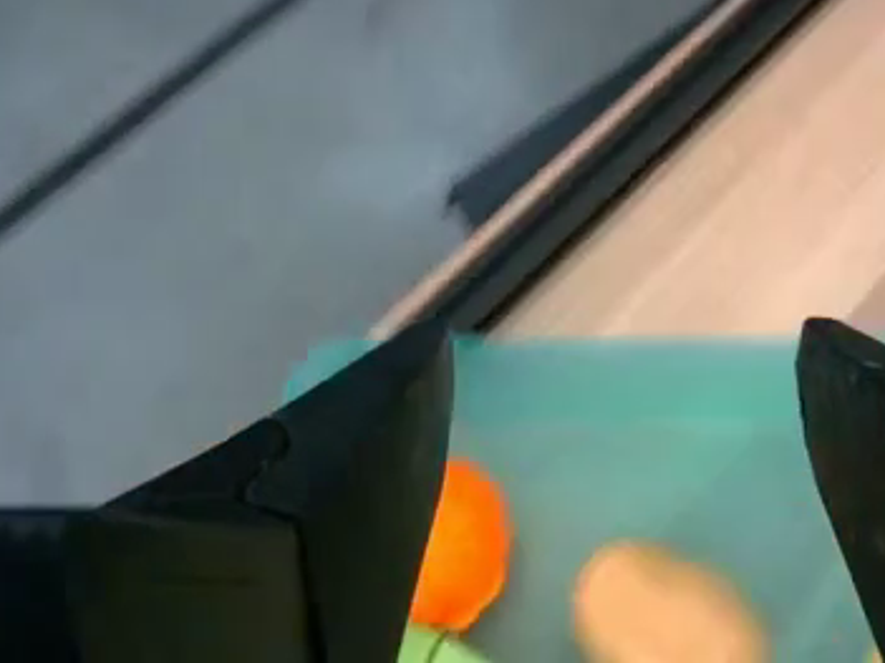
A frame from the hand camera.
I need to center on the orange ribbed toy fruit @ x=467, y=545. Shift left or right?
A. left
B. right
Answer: A
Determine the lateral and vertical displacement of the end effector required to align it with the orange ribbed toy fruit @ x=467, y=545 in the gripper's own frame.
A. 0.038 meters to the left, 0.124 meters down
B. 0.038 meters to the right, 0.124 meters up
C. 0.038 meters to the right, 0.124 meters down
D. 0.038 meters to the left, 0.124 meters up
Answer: A
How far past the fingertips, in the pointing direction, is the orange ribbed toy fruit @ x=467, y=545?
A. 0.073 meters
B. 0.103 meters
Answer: B
